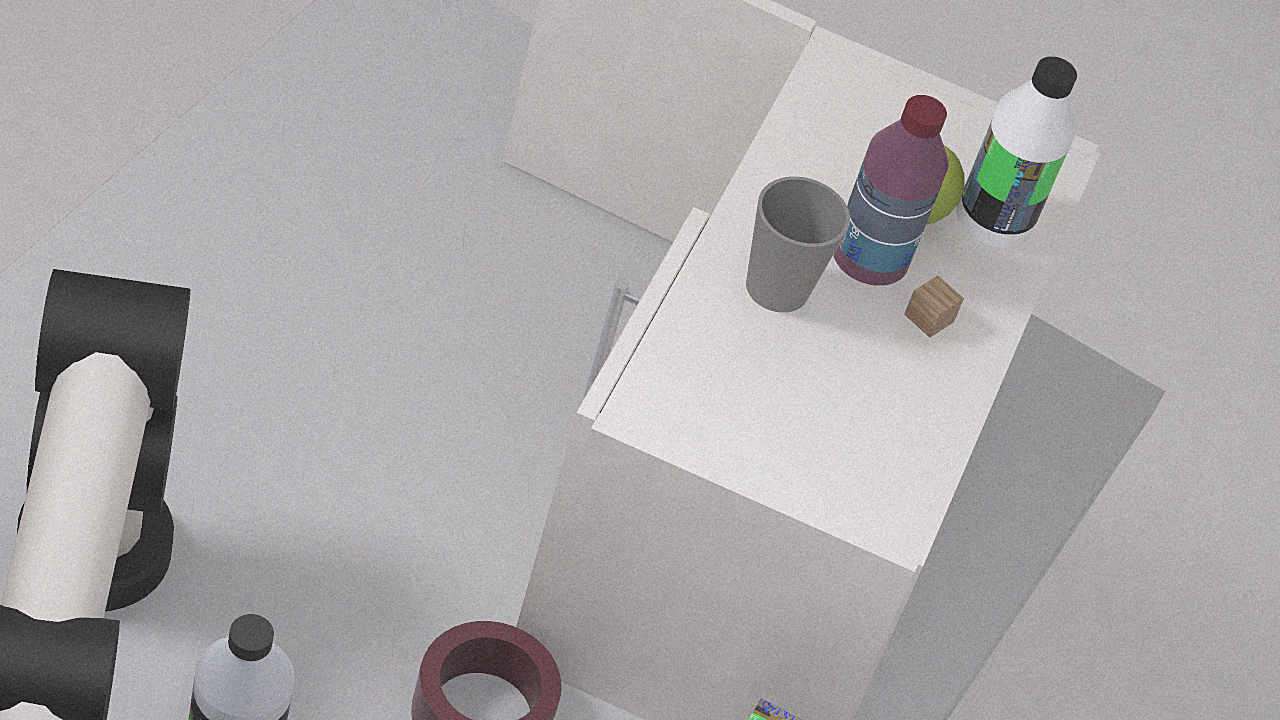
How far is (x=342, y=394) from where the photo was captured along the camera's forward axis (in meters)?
2.32

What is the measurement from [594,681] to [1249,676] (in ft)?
4.45

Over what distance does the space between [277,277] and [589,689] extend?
0.47 metres

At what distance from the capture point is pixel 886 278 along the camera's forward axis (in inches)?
82.85

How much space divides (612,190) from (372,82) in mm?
247

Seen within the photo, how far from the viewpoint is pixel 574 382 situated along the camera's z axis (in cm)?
237.9

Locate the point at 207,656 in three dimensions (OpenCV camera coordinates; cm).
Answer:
(-29.9, 20.5, 198.2)

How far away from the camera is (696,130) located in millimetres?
2398

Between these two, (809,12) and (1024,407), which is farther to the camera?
(809,12)

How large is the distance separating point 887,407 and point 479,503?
0.40m

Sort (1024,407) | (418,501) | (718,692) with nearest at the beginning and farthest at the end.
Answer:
(718,692) < (418,501) < (1024,407)

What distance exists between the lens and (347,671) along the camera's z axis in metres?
2.15

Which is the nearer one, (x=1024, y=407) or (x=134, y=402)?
(x=134, y=402)

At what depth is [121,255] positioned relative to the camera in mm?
2372

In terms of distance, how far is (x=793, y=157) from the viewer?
7.145ft

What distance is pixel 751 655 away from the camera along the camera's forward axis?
2075 millimetres

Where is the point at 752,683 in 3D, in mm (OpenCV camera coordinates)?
(82, 237, 2097)
